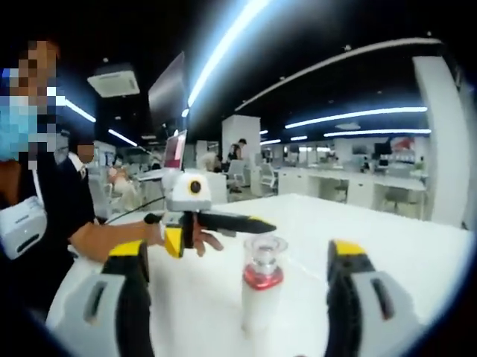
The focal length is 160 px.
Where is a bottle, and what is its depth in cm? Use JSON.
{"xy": [262, 278], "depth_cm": 13.3}
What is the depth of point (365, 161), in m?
3.53
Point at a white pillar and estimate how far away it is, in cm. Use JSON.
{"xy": [237, 126], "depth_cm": 505.6}
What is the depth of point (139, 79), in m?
2.13
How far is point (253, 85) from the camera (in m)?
3.25
